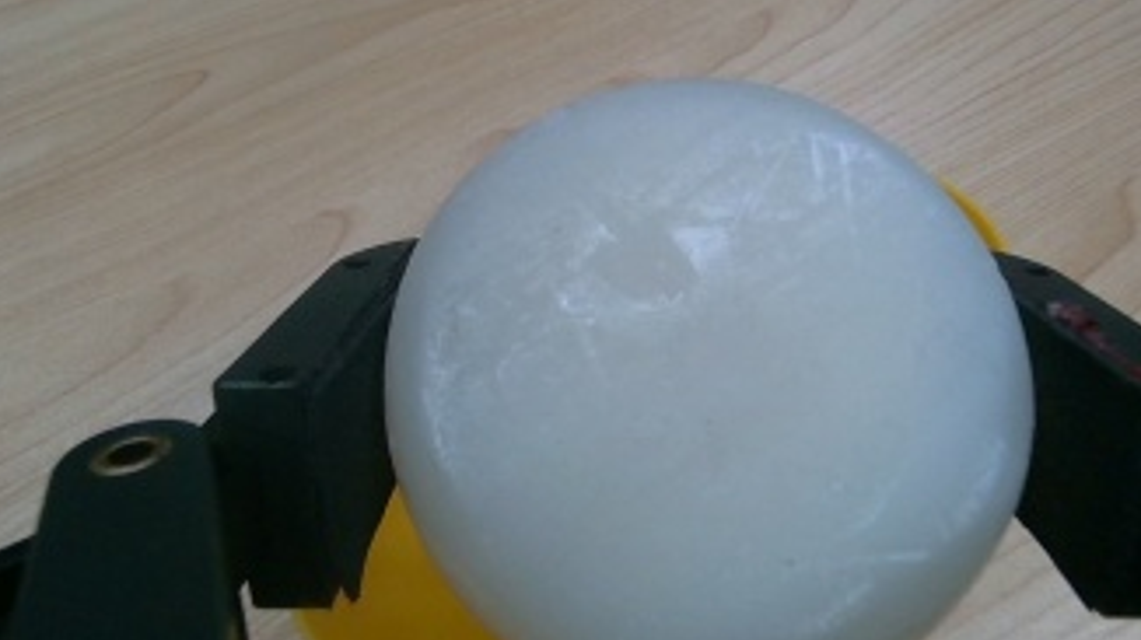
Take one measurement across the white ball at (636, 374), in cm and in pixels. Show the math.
Real size ≈ 6.3 cm
Edges: (390, 374), (1027, 374)
Apparent size = 1027 - 390 = 637 px
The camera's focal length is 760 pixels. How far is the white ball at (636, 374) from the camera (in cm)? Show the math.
Distance = focal length × real size / apparent size = 760 × 6.3 / 637 = 7.5 cm
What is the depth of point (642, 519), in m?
0.067
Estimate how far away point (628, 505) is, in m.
0.067
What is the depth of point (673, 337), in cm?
7.1
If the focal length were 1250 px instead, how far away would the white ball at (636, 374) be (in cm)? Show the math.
Distance = focal length × real size / apparent size = 1250 × 6.3 / 637 = 12.4 cm
